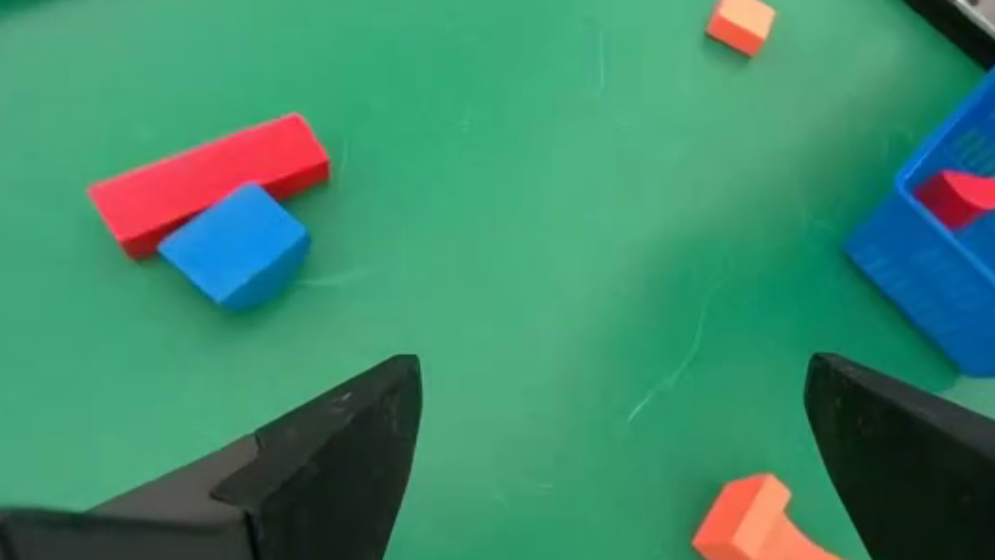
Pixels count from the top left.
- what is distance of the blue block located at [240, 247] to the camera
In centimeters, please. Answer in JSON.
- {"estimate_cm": 19.9}
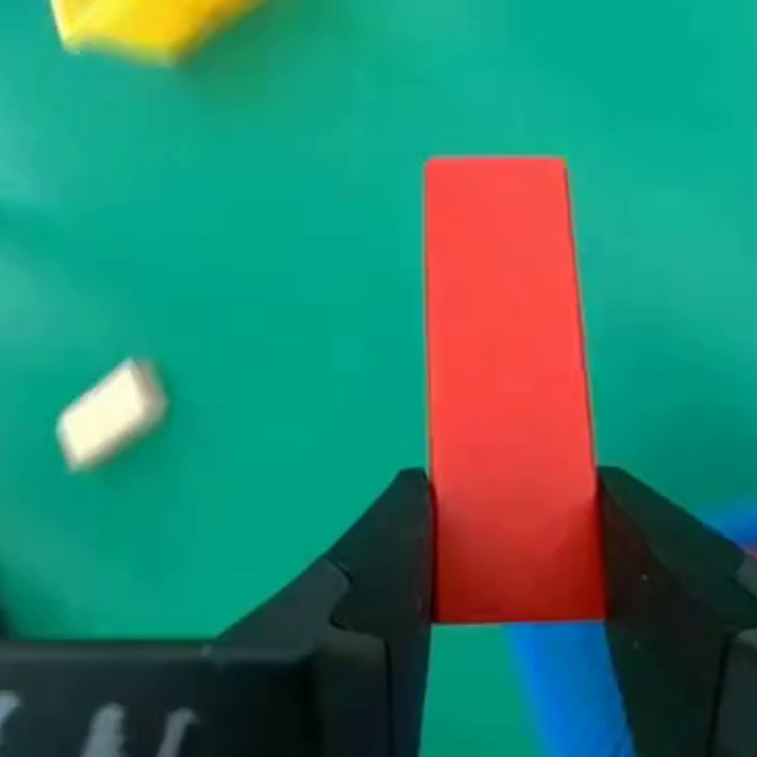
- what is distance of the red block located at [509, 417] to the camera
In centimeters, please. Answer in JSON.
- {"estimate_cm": 10.1}
